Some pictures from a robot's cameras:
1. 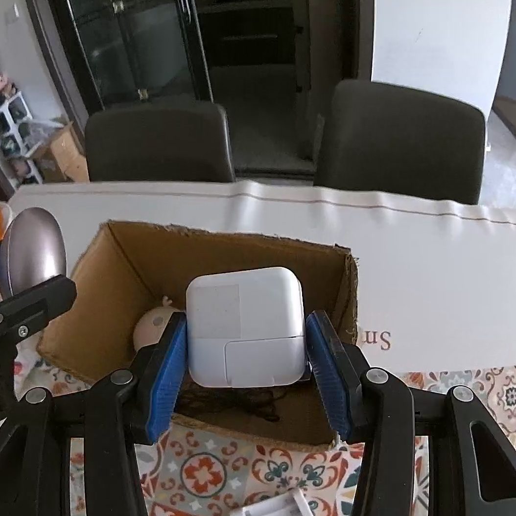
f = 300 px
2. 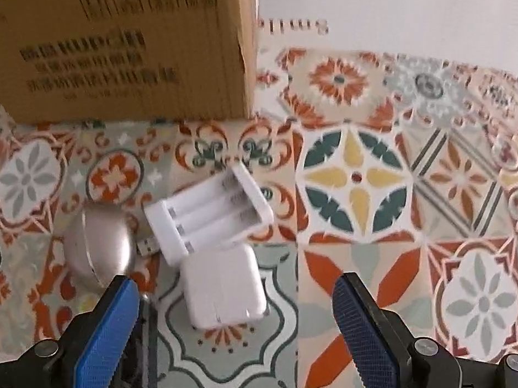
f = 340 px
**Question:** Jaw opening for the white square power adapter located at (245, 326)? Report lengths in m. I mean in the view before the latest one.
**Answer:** about 0.042 m

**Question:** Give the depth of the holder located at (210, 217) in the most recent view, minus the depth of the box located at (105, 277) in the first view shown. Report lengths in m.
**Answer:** -0.057 m

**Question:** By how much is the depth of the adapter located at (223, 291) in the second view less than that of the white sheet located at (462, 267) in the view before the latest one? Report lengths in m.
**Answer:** 0.178 m

